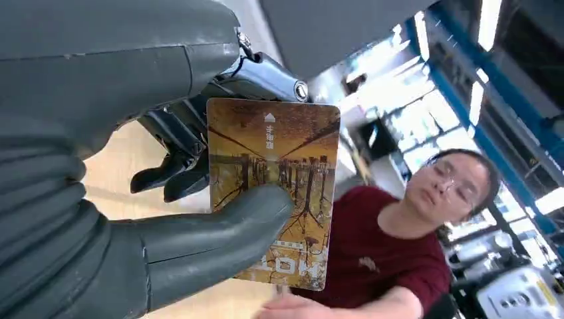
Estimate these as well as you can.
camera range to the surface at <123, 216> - 37.5 cm.
